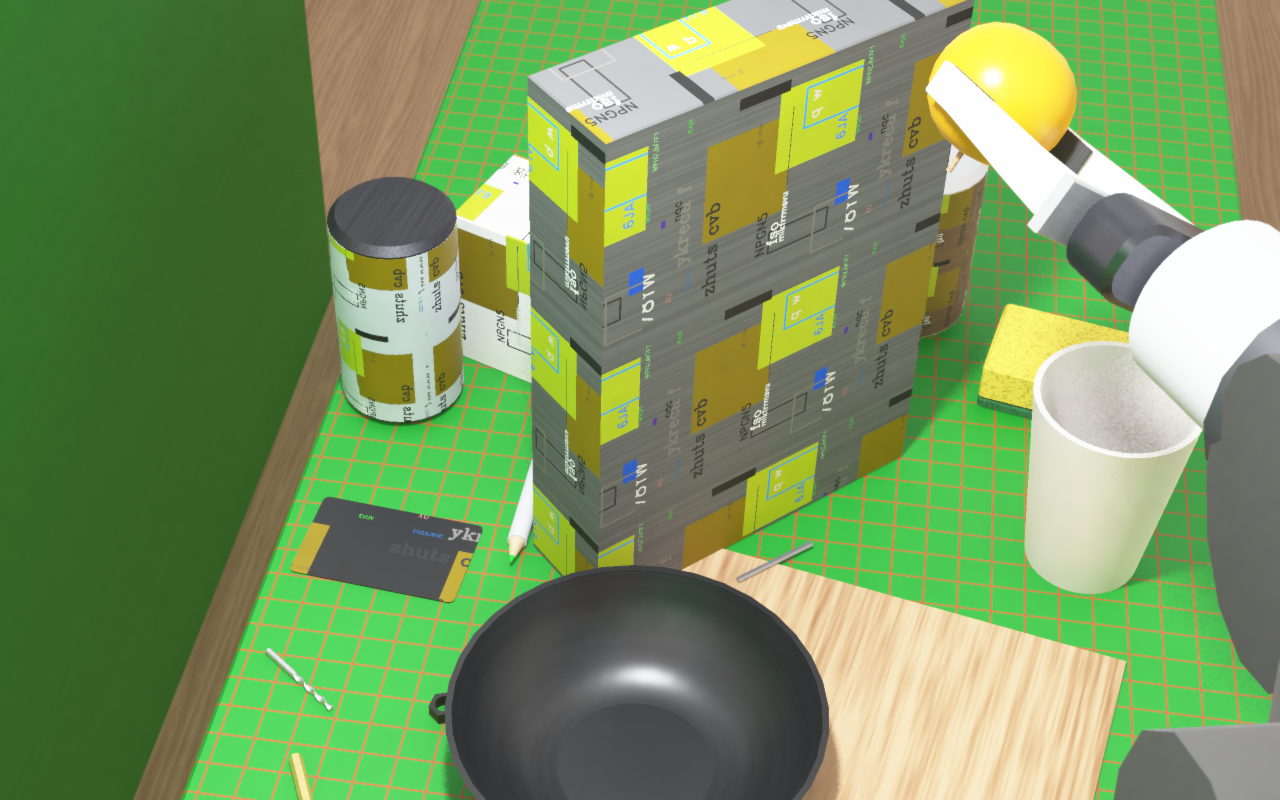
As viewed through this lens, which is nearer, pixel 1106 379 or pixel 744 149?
pixel 744 149

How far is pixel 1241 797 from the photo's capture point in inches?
17.74

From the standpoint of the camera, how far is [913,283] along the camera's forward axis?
1.003m

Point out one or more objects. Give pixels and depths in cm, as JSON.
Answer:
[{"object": "can", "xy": [397, 298], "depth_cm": 103.8}, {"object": "cup", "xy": [1091, 486], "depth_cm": 96.4}]

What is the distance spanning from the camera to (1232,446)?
66.1 cm

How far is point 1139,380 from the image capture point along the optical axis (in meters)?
1.007

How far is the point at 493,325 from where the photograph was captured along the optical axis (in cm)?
111.5

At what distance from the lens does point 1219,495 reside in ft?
2.212

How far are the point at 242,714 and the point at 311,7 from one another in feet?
5.570

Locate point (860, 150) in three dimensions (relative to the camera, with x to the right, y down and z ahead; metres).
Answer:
(0.099, -0.112, 0.915)

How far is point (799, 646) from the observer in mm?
934

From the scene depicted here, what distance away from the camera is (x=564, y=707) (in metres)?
0.956

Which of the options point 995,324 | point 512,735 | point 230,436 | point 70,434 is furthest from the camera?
point 230,436

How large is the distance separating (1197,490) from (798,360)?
9.84 inches

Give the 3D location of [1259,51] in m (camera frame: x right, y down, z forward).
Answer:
(0.759, -0.427, 2.502)

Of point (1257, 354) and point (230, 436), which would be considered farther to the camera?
point (230, 436)

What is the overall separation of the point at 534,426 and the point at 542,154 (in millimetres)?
166

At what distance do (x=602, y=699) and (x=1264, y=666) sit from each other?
38.9cm
